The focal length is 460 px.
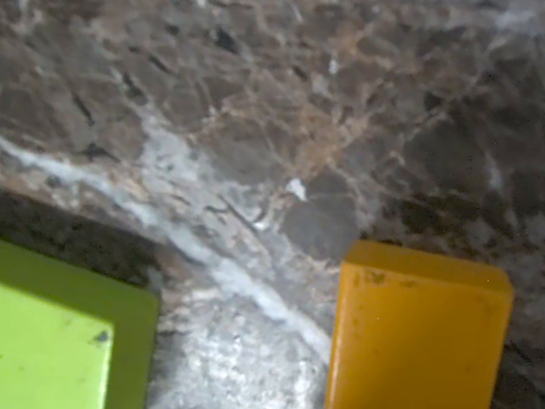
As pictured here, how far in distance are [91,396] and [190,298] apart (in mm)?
24

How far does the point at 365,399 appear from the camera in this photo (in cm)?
7.8

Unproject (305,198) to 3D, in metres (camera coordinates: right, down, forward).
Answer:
(0.007, -0.001, 0.092)

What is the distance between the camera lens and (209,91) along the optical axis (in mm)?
96

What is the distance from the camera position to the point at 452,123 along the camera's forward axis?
3.15 inches

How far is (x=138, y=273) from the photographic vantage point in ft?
0.35

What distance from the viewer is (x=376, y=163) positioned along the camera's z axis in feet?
0.28

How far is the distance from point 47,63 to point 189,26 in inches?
1.17

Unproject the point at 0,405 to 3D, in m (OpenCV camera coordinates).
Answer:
(-0.051, 0.037, 0.106)

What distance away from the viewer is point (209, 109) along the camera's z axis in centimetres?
9.6

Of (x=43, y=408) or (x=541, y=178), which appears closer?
(x=541, y=178)

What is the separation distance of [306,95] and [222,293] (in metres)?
0.04

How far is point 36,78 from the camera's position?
0.11 metres

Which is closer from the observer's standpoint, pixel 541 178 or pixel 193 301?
pixel 541 178

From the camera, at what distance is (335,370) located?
80 millimetres

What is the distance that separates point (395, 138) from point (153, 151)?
48mm

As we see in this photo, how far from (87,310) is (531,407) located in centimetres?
8.8

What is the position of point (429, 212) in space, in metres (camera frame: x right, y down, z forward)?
(0.030, 0.001, 0.084)

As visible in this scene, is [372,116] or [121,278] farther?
[121,278]

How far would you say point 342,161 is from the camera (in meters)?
0.09
